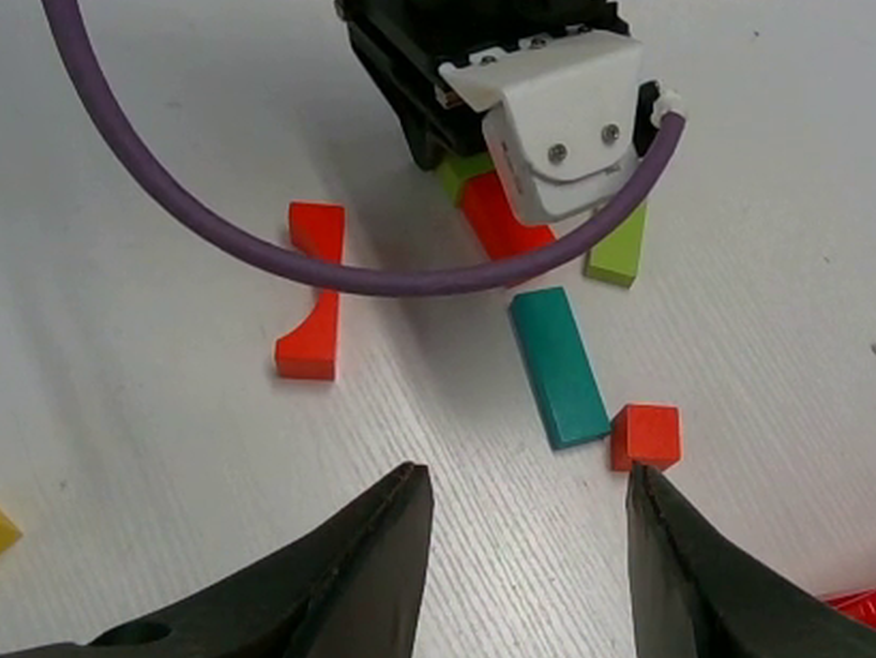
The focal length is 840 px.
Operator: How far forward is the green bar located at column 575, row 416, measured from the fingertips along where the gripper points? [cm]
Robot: 15.2 cm.
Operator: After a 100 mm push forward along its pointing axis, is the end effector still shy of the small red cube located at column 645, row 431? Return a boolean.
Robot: True
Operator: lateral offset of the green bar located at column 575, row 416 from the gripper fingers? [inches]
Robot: Right: 0.4 in.
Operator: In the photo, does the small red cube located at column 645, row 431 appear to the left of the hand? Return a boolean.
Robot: False
